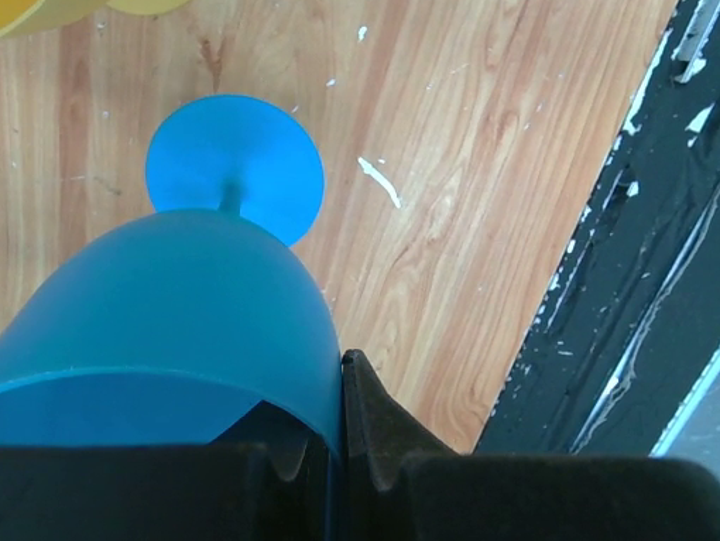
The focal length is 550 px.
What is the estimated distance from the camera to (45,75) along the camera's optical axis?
0.26 meters

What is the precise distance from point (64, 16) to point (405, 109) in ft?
0.58

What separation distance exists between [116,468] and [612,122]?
29.7cm

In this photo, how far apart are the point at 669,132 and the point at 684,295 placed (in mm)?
98

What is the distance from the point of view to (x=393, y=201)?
0.959ft

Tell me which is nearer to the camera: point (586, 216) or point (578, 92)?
point (578, 92)

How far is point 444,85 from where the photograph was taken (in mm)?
269

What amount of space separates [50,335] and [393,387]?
0.28 metres

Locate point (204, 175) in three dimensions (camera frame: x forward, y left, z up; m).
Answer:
(0.221, 0.063, 0.038)

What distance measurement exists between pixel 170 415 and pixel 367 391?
65mm

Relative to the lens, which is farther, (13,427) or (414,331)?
(414,331)

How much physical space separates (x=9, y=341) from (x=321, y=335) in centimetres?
5.8

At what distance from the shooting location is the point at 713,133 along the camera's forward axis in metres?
0.28

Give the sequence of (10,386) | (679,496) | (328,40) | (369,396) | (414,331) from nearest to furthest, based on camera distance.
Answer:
(679,496) < (10,386) < (369,396) < (328,40) < (414,331)

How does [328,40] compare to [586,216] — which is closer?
[328,40]

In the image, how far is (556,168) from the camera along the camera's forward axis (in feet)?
0.95

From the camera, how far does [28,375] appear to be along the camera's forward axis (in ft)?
0.26

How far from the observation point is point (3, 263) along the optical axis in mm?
295

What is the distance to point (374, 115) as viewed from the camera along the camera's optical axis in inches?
10.73

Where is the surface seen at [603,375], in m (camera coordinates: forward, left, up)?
(0.347, -0.152, -0.065)

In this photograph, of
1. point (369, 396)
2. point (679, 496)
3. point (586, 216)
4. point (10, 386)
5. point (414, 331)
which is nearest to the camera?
point (679, 496)

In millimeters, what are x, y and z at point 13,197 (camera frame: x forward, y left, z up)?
(280, 181, 38)

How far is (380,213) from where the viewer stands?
0.967 ft
